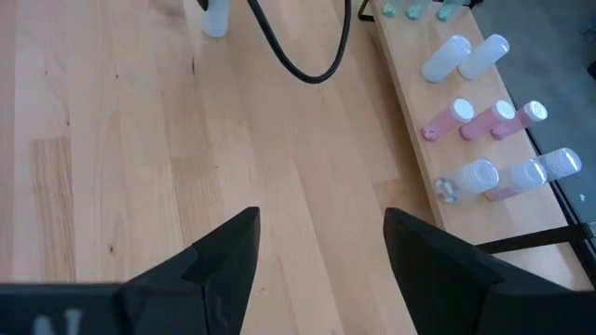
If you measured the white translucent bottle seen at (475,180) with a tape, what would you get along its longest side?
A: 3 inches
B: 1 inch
A
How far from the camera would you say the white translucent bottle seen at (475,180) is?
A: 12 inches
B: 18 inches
A
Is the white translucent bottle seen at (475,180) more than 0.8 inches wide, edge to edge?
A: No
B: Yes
B
